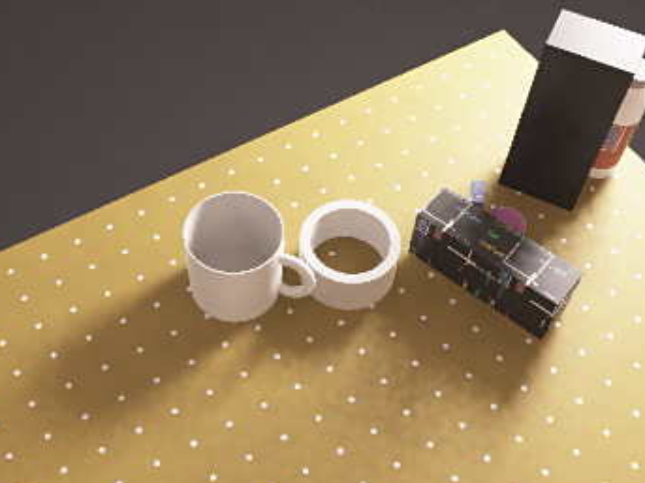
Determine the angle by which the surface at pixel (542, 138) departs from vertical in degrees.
0°
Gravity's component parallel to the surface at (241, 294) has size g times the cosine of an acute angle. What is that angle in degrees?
1°
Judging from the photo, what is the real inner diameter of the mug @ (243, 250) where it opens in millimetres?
87 millimetres
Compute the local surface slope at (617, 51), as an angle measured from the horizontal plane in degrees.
0°
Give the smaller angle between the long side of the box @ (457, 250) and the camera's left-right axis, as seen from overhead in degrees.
39°
